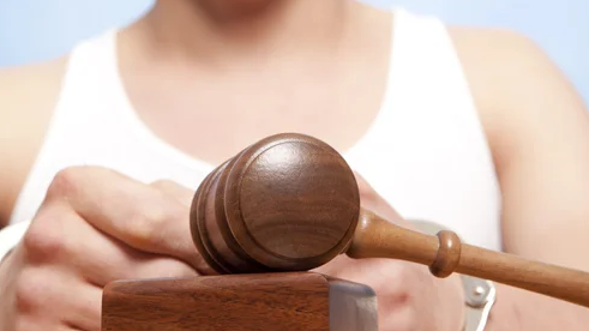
The gavel head at column 276, row 208 measures 5.6cm across.
The gavel head at column 276, row 208 has a depth from the camera of 64.0cm.
As far as I can tell, the white tank top at column 389, row 154 is 103.1cm from the camera.
